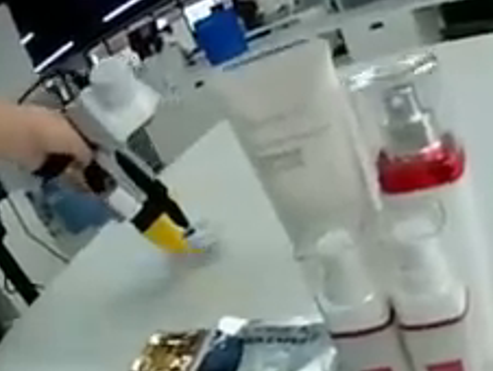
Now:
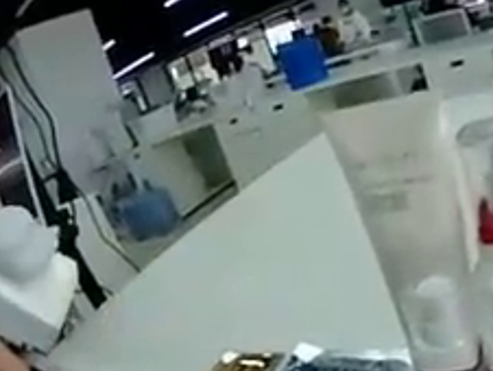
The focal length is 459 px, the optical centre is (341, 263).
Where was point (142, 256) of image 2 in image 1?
[72, 248]
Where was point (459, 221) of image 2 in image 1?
[358, 173]
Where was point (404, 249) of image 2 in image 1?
[304, 207]
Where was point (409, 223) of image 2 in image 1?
[306, 180]
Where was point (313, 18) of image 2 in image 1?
out of view
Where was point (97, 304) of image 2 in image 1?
[30, 302]
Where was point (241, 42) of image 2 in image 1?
[160, 23]
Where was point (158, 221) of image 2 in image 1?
[89, 212]
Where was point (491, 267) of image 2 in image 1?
[394, 216]
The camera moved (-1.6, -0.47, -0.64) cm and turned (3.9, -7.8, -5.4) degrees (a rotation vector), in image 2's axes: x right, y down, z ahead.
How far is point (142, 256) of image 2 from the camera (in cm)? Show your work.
Match in image 1: (72, 248)
Lens distortion: too large to triangulate
Estimated depth ≈ 319.3 cm
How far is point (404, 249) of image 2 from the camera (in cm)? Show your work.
Match in image 1: (304, 207)
Lens distortion: small
Without the rotation = (304, 207) rotated by (-3.9, 7.8, 5.4) degrees = (370, 238)
Parallax in x = 370 - 404 = -34 px
Pixels from centre = 370 - 341 = 29 px
Depth = (focal length × move right - pixels from centre × move ahead) / parallax = (459 × (-1.6) - 29 × (-0.64)) / (-34) = (-734.4 - (-18.56)) / (-34) = -715.84 / (-34) = 21.1 cm
